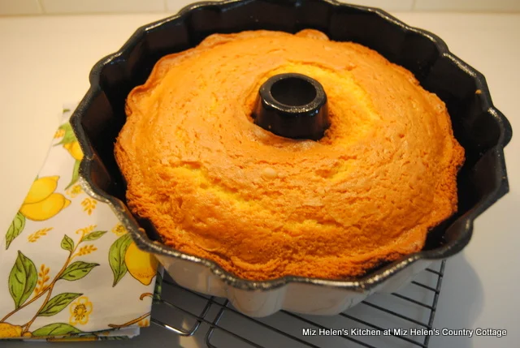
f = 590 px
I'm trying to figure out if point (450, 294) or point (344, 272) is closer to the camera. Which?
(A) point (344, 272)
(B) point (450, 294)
(A)
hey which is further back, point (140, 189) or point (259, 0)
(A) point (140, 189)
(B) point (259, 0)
(B)
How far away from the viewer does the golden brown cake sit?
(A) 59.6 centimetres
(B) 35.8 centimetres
(B)
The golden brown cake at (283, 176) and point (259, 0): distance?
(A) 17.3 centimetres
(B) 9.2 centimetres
(A)
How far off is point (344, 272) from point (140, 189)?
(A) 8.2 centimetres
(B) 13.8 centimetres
(B)
